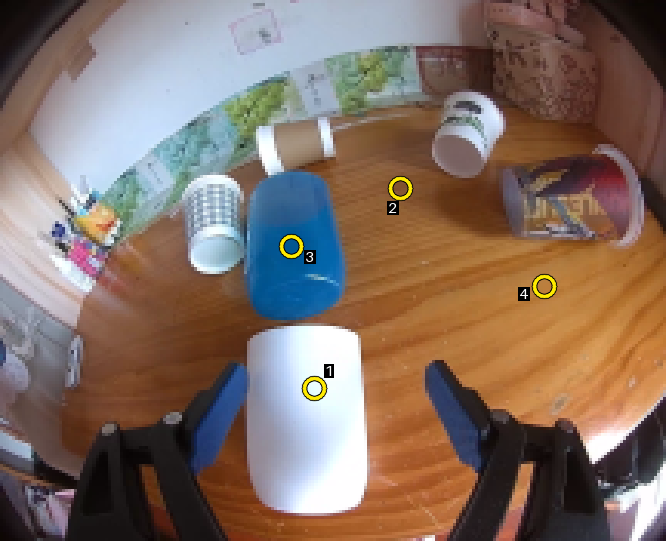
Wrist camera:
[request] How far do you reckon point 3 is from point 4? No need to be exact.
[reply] 180 mm.
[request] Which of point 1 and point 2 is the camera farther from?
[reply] Point 2.
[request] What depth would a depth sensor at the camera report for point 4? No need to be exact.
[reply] 142 mm.
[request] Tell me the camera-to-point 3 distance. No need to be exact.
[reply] 153 mm.
